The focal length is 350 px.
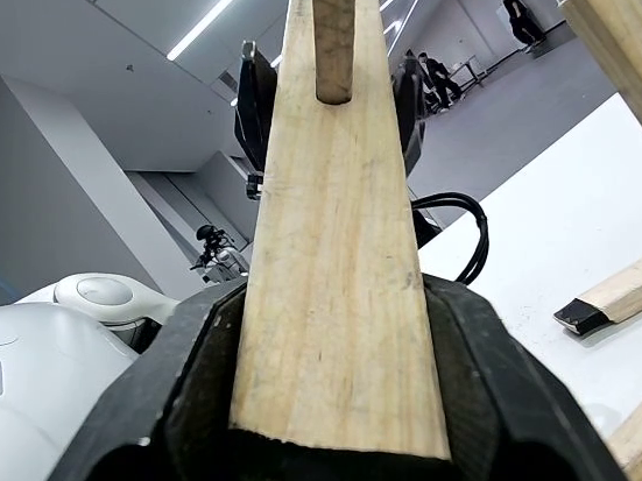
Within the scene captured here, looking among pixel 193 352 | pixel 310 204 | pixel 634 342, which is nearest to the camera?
pixel 193 352

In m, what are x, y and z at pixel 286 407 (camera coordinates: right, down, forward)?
(-0.007, 0.031, 0.065)

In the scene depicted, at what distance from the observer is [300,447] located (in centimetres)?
6.1

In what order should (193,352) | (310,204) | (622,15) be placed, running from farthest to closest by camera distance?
(622,15) > (310,204) > (193,352)

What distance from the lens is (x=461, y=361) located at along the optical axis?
59mm

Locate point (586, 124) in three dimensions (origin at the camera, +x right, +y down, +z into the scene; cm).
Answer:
(47.2, -20.7, 62.2)

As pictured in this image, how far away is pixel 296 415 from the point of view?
6.4 cm

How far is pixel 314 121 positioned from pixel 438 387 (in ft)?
0.278

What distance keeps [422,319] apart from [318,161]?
5.5 cm

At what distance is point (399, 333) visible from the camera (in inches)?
2.78

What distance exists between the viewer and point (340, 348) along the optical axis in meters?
0.070

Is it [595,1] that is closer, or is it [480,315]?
[480,315]

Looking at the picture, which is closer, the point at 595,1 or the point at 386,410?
the point at 386,410

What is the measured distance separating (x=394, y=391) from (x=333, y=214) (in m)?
0.046

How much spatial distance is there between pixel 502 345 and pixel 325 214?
5.1cm

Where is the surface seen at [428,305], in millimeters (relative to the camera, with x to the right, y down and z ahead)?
(24, 14, 77)

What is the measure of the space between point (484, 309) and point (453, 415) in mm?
21

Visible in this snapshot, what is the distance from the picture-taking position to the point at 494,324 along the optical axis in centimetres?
6.4

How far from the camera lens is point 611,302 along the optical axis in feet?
0.891

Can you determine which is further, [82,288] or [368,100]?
[82,288]

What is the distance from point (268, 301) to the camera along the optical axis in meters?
0.077

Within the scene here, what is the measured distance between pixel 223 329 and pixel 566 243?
0.455m

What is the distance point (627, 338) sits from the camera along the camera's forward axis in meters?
0.261
